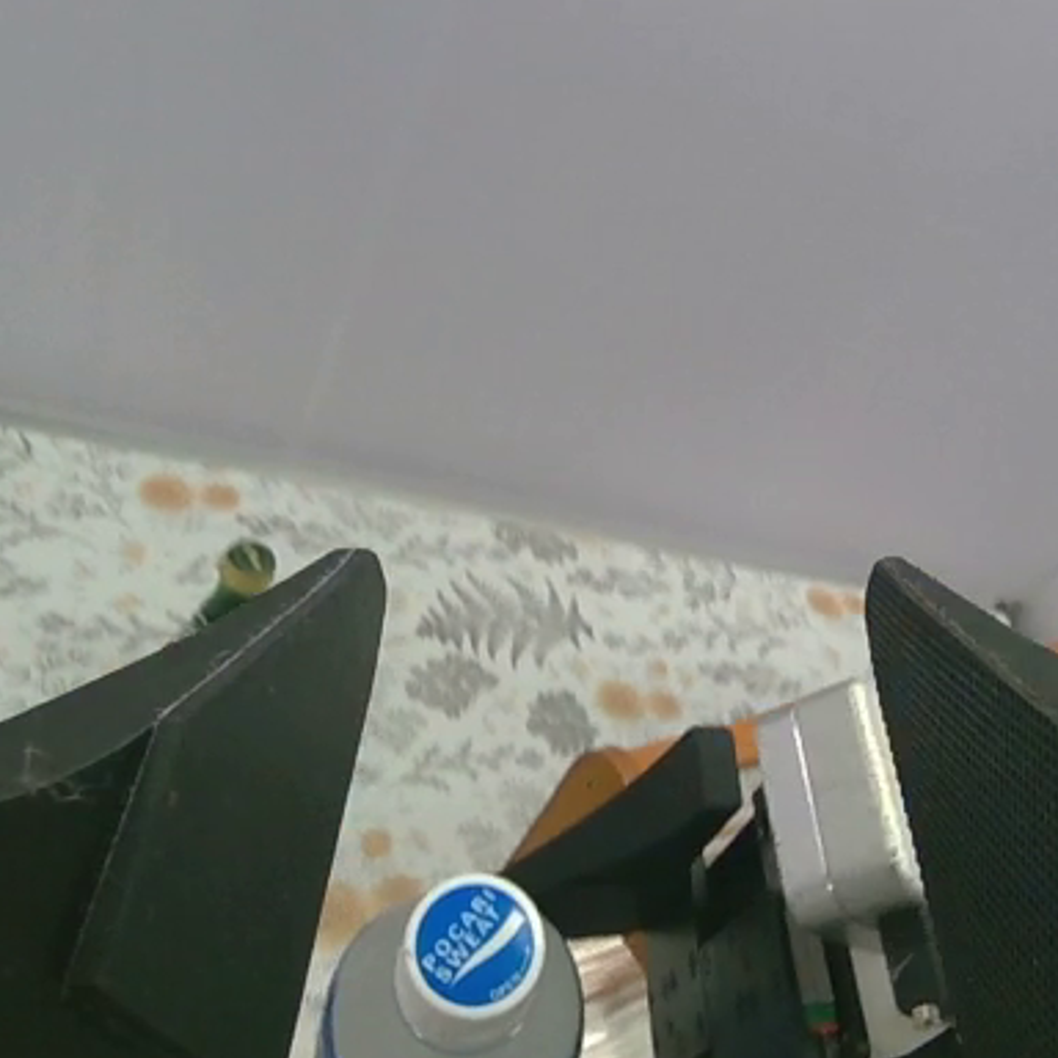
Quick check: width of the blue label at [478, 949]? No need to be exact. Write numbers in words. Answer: Two centimetres.
